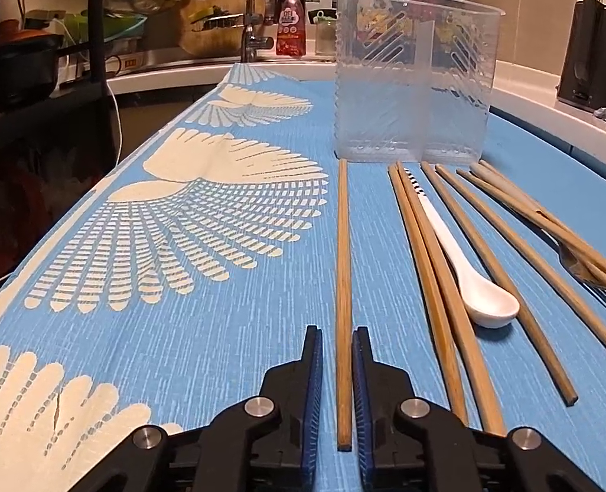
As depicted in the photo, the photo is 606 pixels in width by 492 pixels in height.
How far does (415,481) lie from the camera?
0.060 meters

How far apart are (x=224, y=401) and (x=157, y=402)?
0.90 inches

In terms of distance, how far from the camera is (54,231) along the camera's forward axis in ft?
0.616

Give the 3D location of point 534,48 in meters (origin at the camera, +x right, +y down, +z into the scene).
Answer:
(0.633, -0.561, 0.753)

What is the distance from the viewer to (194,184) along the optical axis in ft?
0.818

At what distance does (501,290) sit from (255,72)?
65.6cm

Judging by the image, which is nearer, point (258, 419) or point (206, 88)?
point (258, 419)

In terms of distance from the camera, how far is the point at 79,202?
8.74 inches

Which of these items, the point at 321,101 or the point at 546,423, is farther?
the point at 321,101

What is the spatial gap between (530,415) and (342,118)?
0.267 metres

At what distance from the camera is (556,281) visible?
150 mm

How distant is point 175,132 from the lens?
1.145 feet

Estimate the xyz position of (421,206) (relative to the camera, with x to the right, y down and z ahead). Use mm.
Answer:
(74, -25, 220)

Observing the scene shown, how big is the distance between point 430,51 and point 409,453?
11.81 inches

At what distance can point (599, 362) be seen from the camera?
0.108 metres

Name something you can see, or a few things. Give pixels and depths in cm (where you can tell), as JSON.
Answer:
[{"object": "blue patterned cloth", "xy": [161, 335], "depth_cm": 13.3}, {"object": "faucet", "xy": [249, 10], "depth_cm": 99.1}, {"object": "white spoon", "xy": [480, 294], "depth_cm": 14.1}, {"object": "empty clear plastic holder", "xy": [415, 99]}]

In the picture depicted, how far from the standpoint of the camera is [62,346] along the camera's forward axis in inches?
4.67

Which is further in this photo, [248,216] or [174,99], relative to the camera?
[174,99]
